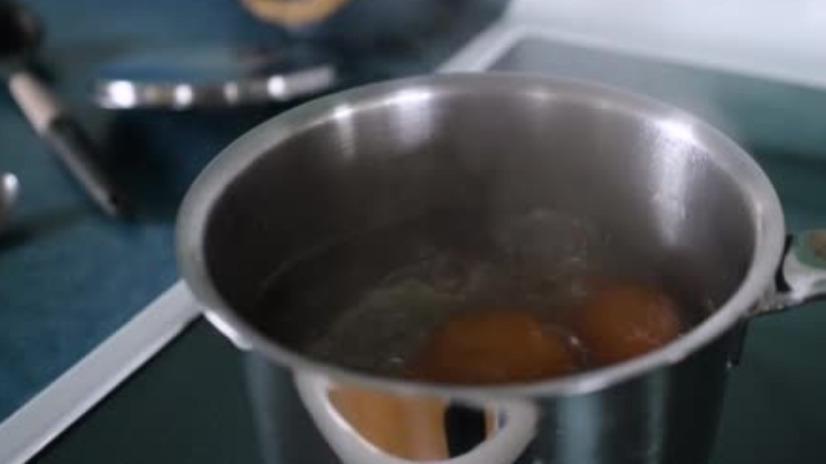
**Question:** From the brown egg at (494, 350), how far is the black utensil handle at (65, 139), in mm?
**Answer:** They're about 267 millimetres apart.

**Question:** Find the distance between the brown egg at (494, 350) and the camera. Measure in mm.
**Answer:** About 483 millimetres from the camera.

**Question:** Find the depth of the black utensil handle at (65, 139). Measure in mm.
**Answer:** About 652 millimetres from the camera.

